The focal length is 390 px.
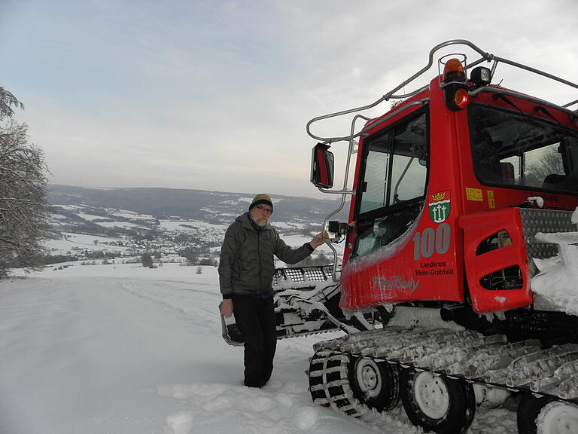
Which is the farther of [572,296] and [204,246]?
[204,246]

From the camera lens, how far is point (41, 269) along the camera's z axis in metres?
23.5

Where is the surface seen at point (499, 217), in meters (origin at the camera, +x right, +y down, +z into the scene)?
(1.26, 0.00, 2.32)

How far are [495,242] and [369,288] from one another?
3.79 feet

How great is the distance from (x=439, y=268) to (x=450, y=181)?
605 millimetres

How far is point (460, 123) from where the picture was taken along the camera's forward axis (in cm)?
276

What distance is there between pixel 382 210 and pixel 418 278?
2.70 ft

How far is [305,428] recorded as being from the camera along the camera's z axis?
2963mm

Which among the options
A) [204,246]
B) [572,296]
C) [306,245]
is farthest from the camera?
[204,246]

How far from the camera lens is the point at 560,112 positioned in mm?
3387

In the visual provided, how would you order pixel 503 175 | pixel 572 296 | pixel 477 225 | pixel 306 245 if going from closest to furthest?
pixel 572 296 < pixel 477 225 < pixel 503 175 < pixel 306 245

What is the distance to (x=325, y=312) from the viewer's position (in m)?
4.66

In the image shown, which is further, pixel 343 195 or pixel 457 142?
pixel 343 195

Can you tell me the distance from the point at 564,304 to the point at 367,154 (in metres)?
2.21

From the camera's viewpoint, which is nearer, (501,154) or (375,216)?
(501,154)

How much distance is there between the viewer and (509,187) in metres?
2.90

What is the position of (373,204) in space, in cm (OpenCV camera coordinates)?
(79, -12, 360)

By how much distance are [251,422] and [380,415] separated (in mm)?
1069

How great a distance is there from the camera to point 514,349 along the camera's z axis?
2.53 meters

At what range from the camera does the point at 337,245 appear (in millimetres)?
4043

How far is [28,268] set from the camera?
23594 millimetres

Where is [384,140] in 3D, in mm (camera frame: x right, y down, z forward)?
(866, -695, 3523)

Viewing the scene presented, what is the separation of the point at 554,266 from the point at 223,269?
281 centimetres
